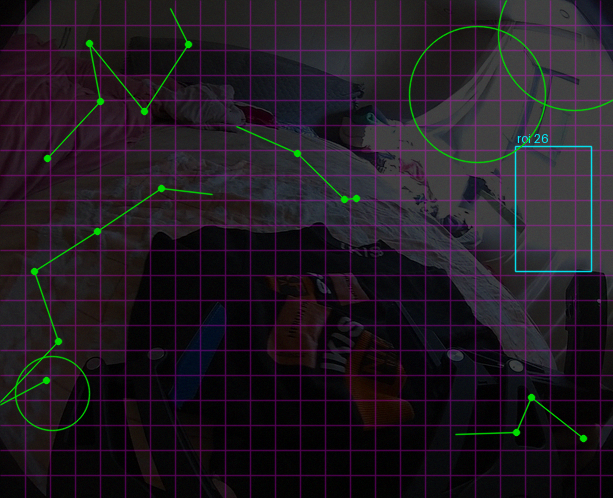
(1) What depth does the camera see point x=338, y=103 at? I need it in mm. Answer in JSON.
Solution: {"value_mm": 1842}
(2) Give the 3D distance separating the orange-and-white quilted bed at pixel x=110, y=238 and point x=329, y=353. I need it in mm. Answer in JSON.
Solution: {"value_mm": 255}
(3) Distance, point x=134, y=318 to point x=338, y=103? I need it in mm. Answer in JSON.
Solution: {"value_mm": 2207}
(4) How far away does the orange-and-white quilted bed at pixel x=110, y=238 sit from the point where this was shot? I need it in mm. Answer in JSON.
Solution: {"value_mm": 200}
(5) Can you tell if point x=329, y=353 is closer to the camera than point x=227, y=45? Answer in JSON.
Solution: {"value": true}
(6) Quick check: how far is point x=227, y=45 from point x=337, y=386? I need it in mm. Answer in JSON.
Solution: {"value_mm": 2340}
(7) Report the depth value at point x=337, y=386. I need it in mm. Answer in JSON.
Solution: {"value_mm": 147}
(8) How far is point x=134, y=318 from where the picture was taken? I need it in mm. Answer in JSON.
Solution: {"value_mm": 151}
